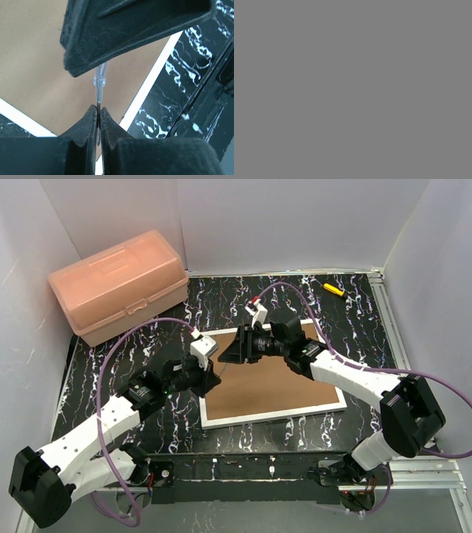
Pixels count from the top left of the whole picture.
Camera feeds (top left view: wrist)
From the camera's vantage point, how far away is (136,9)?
0.274ft

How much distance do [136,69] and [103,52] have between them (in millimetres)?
237

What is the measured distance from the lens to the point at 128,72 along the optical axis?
315 millimetres

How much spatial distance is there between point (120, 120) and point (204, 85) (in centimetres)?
23.1

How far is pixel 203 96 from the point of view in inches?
15.18

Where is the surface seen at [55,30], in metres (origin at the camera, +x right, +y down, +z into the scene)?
(-0.114, -0.106, 0.285)

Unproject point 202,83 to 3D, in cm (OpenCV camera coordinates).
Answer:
(19.7, -0.9, 39.0)

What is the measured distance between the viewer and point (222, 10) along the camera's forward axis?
46.0 centimetres

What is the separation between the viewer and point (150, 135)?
1.060ft

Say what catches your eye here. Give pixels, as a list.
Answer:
- slim clear plastic rod (100,80)

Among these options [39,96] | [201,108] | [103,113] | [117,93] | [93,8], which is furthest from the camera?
[201,108]

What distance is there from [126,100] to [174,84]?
13.1cm

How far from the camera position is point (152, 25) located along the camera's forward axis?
0.088 metres

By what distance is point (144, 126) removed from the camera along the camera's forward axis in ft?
1.059

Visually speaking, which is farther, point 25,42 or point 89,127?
point 25,42

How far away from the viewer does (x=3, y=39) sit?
253mm

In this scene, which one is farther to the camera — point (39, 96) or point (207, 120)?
point (207, 120)

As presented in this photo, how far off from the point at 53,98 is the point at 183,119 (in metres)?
0.273
